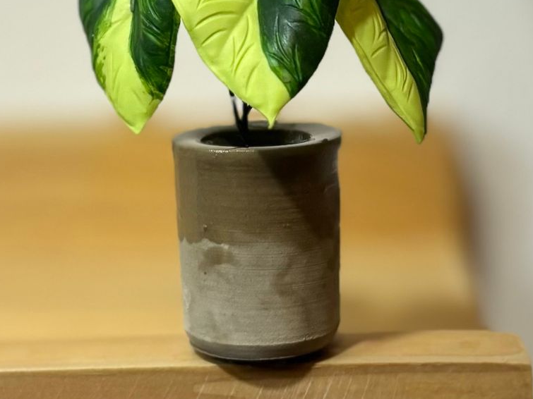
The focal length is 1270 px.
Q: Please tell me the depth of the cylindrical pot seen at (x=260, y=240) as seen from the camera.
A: roughly 22.9 cm
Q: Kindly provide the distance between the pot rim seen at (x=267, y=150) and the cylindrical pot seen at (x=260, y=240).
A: roughly 1.6 cm
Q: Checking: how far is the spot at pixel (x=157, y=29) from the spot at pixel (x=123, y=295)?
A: roughly 10.0 cm
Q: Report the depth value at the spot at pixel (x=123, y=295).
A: roughly 29.9 cm
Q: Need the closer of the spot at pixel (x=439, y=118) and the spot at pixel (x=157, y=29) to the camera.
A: the spot at pixel (x=157, y=29)
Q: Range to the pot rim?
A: roughly 22.8 cm
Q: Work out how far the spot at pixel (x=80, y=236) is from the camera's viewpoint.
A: roughly 30.8 cm
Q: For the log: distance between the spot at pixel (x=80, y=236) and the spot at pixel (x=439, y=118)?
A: roughly 9.1 cm
